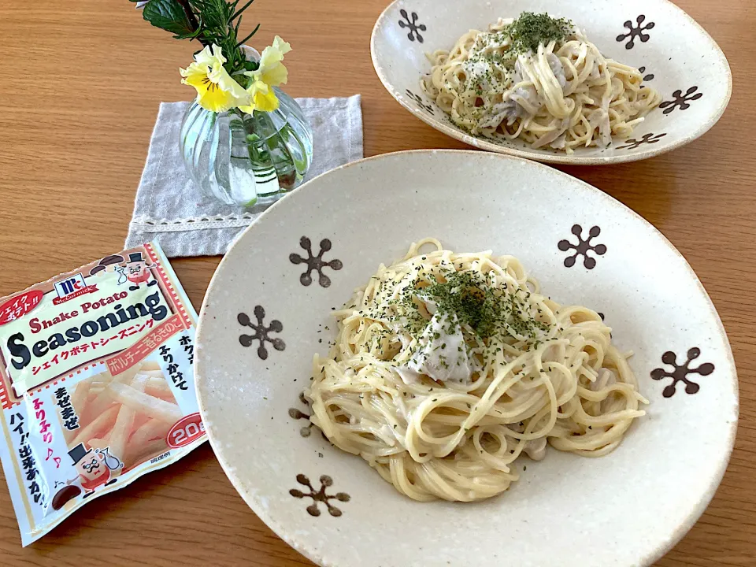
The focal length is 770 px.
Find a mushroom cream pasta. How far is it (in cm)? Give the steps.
Position in the image: (468, 376)
Edges: (314, 368), (635, 385)
Apparent size = √((635 - 314)² + (385 - 368)²) = 321 px
Actual size ≈ 16.0 cm
Depth = focal length · actual size / apparent size = 770 · 16.0 / 321 = 38.4 cm
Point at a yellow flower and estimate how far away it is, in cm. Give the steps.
Position in the image: (267, 78)
Edges: (250, 113), (281, 39)
Apparent size = √((281 - 250)² + (113 - 39)²) = 80 px
Actual size ≈ 4.2 cm
Depth = focal length · actual size / apparent size = 770 · 4.2 / 80 = 40.4 cm
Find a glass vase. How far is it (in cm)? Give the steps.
Position in the image: (246, 152)
Edges: (182, 153), (311, 149)
Apparent size = √((311 - 182)² + (153 - 149)²) = 129 px
Actual size ≈ 7.8 cm
Depth = focal length · actual size / apparent size = 770 · 7.8 / 129 = 46.6 cm
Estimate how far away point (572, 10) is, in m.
0.591
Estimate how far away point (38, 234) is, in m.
0.479
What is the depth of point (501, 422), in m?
0.376
